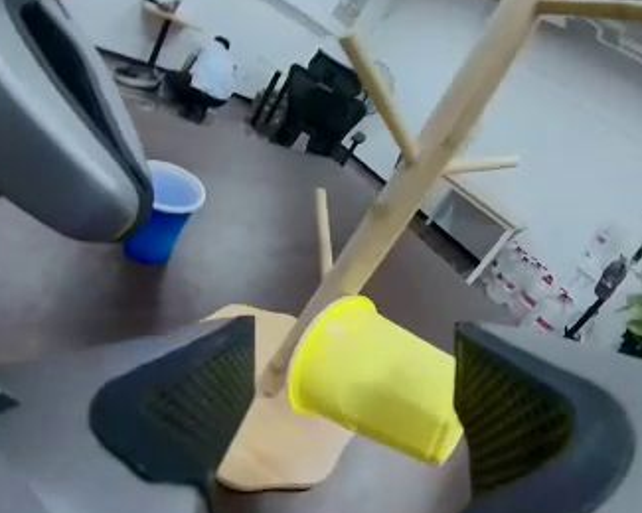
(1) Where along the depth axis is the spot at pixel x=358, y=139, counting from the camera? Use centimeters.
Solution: 195
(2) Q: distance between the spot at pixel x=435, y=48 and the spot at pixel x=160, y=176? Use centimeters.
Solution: 408
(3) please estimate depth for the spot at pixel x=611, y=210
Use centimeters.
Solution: 207
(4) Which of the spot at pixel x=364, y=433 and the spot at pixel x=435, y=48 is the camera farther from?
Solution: spot at pixel x=435, y=48
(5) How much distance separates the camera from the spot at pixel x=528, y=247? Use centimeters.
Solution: 268
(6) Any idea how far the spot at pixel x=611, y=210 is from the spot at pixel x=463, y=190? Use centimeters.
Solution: 157
